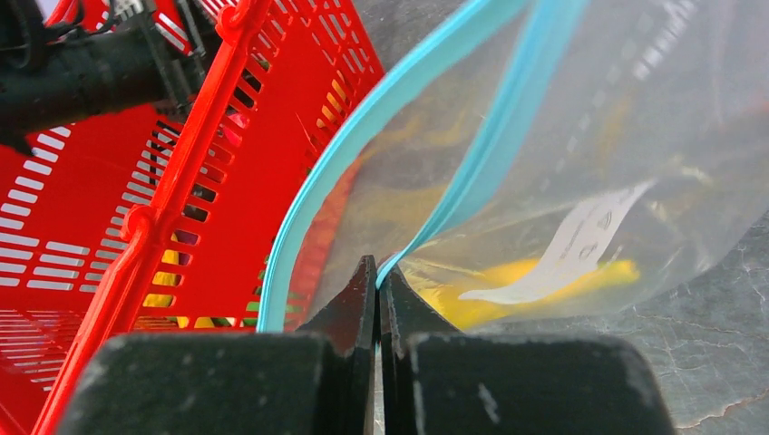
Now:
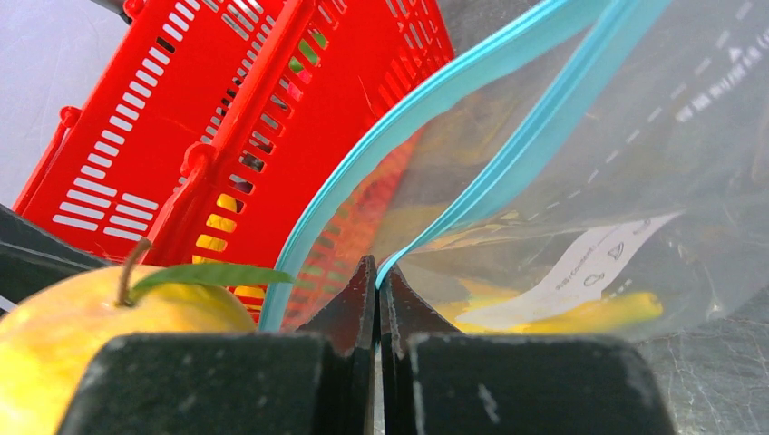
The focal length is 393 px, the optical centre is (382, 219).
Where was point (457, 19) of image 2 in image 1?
[387, 43]
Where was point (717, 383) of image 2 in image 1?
hidden
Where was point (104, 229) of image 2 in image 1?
[28, 283]
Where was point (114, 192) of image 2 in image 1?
[36, 242]
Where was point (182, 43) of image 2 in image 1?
hidden
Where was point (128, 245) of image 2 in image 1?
[57, 295]
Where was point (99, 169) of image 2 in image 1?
[15, 218]
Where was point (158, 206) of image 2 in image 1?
[89, 250]
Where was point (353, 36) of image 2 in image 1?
[287, 77]
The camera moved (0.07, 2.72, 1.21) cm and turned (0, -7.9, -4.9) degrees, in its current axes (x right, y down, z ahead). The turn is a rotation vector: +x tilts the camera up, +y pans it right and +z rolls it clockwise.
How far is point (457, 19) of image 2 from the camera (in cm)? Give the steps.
In image 1: (387, 43)
Lens distortion: small
Without the rotation = (387, 43) rotated by (0, 7.9, 4.9) degrees = (457, 44)
Disparity in y = 44 − 19 = 25 px
Pixels from centre = 44 − 219 = -175 px
Depth = (focal length × move down − pixels from centre × move ahead) ÷ disparity = (393 × 2.72 − (-175) × 1.21) ÷ 25 = (1068.96 − (-211.75)) ÷ 25 = 1280.71 ÷ 25 = 51.2 cm
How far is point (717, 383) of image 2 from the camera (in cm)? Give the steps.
In image 1: hidden, so can't triangulate
Depth ≈ 26.0 cm
